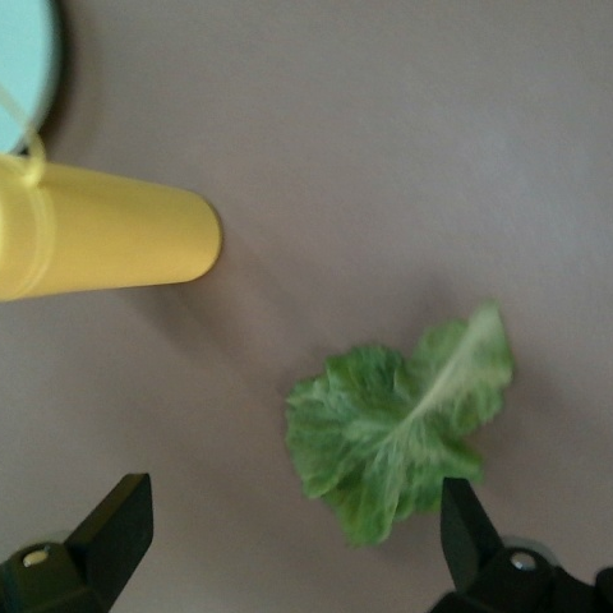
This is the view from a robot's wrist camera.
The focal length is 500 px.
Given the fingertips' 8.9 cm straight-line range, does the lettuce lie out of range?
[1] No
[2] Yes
2
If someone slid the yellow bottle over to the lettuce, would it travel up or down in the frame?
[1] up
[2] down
2
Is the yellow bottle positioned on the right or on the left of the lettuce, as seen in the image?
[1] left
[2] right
1
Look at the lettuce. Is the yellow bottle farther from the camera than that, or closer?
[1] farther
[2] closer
2
